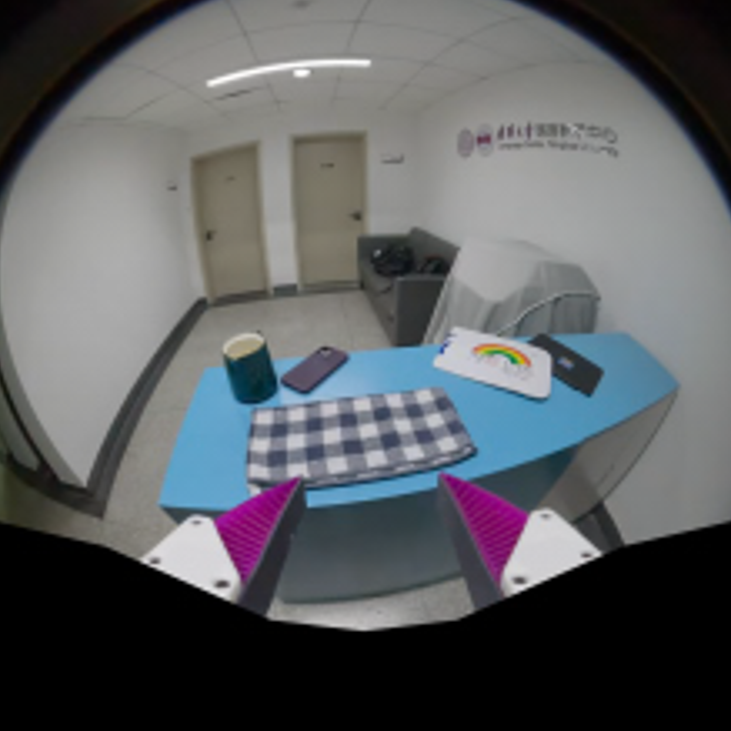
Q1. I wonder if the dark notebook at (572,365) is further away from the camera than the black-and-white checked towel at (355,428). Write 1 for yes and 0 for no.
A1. 1

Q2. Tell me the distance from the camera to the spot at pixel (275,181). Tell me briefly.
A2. About 292.6 centimeters.

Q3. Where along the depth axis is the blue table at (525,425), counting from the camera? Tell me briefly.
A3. Approximately 50.7 centimeters.

